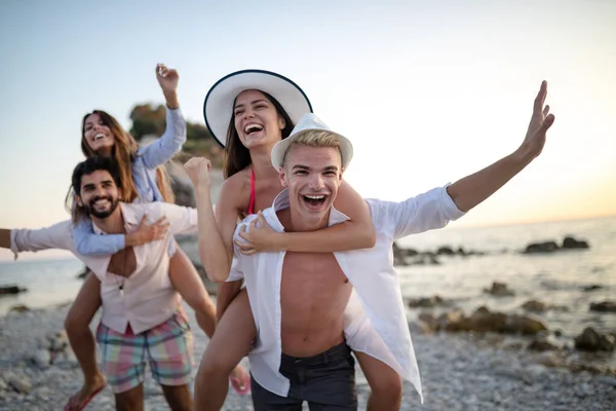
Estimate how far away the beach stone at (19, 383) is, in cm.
632.8
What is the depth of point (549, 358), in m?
6.92
